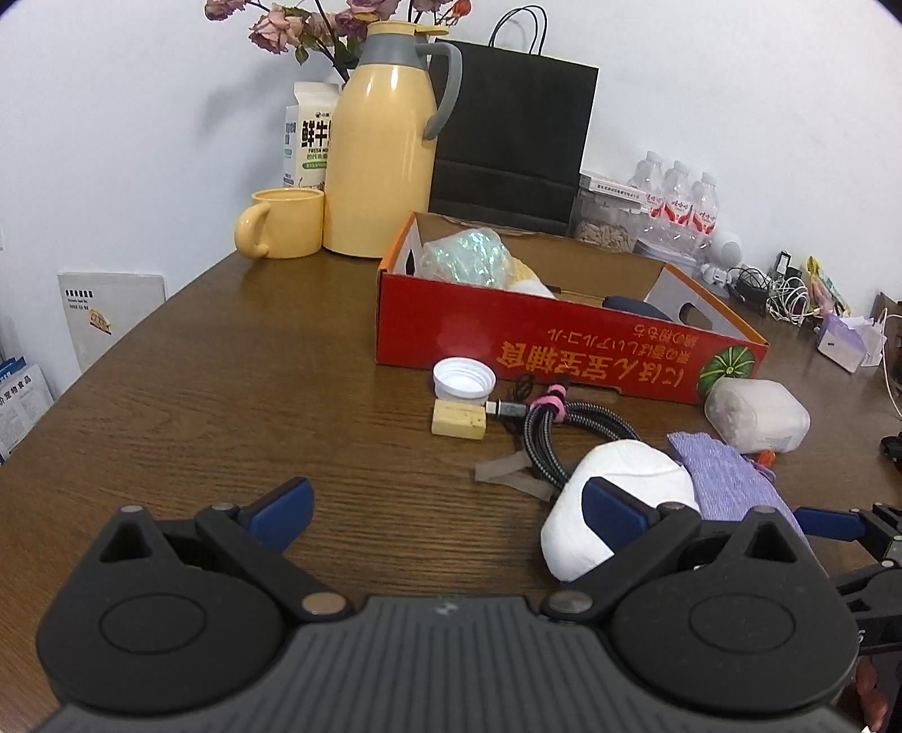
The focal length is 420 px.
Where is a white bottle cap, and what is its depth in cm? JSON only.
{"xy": [461, 380], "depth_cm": 27.3}
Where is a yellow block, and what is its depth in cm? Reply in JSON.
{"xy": [452, 418], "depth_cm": 24.4}
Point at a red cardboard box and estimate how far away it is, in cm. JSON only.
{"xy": [427, 322], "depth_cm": 28.0}
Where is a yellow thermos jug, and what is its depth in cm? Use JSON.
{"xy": [387, 120], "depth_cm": 41.7}
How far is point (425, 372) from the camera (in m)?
0.30
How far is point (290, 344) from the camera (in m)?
0.31
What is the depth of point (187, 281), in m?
0.79
